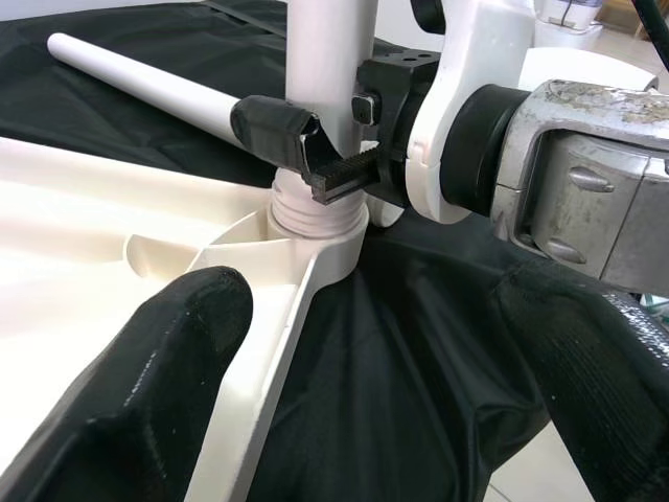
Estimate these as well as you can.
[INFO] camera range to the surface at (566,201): 107 mm
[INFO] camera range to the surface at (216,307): 79 mm
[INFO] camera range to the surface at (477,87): 124 mm
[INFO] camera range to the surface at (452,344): 177 mm
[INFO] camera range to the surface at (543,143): 109 mm
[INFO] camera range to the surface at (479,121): 118 mm
